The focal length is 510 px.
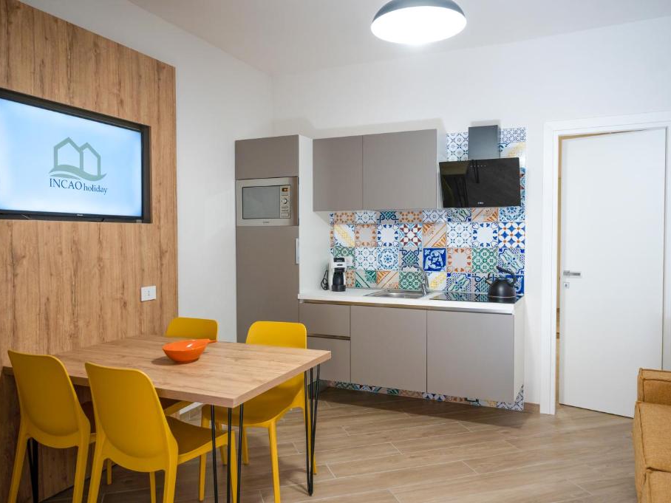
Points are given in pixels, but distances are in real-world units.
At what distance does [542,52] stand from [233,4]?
7.47 ft

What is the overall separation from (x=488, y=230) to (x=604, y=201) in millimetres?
874

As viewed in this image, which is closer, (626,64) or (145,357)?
(145,357)

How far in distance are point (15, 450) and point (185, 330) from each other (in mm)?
1026

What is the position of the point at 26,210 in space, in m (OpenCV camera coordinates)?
(-1.60, -0.21, 2.66)

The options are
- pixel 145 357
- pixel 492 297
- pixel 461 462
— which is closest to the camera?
pixel 145 357

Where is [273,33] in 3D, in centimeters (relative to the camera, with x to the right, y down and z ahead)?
(-46, -162, 380)

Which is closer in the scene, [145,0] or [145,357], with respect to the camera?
[145,357]

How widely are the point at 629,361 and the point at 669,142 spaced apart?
160 centimetres

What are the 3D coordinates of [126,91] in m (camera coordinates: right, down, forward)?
(-1.30, -1.00, 3.19)

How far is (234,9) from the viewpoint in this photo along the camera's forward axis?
3.38 meters

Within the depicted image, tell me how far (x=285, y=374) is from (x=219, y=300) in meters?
2.06

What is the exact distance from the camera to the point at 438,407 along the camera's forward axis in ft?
13.4

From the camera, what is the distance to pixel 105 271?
3.04m

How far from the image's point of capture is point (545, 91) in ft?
12.6

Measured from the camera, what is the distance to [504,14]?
3.40 metres

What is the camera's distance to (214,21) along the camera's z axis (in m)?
3.59

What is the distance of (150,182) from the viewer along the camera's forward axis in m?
3.38

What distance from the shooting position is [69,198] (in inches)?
113

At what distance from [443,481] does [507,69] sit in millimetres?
3000

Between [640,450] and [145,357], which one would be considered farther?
[145,357]

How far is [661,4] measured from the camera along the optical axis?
128 inches

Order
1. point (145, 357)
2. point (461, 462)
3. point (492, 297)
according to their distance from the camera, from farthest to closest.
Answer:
point (492, 297) > point (461, 462) > point (145, 357)
